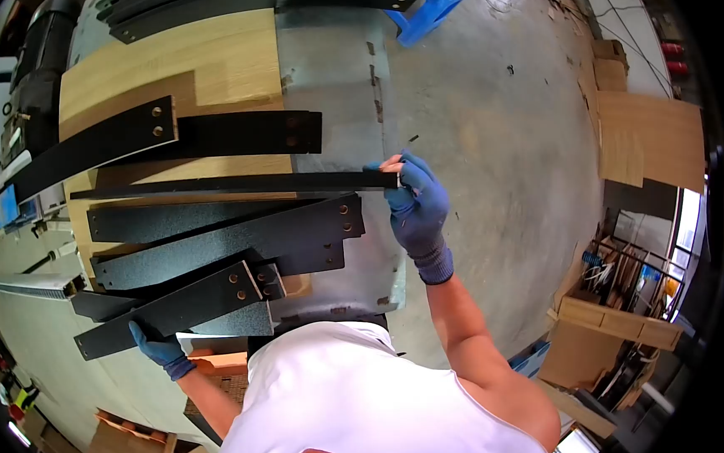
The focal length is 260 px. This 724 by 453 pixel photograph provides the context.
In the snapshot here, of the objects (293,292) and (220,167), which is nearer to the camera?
(220,167)

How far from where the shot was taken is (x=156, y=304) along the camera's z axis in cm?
35.2

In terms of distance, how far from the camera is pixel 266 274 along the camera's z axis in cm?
43.7

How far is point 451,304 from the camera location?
0.36m

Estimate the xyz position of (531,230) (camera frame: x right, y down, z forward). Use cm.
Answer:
(154.0, 6.0, 196.1)

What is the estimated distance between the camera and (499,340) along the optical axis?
88.05 inches

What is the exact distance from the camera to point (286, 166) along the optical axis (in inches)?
17.26

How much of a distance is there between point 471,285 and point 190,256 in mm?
1836

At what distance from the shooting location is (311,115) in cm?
40.7

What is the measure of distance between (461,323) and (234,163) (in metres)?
0.46

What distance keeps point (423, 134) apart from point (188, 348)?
197.1 centimetres

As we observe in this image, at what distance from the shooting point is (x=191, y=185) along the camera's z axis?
1.283 feet

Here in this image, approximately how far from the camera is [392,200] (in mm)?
291

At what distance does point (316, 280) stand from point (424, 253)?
282 millimetres

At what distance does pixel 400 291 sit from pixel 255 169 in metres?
0.41

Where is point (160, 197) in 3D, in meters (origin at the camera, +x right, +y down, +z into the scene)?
(-0.385, -0.051, 0.381)

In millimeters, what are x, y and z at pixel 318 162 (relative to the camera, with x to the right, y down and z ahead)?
(-80, -120, 467)

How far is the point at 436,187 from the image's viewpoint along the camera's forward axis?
286 millimetres

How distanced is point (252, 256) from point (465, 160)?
1426 millimetres
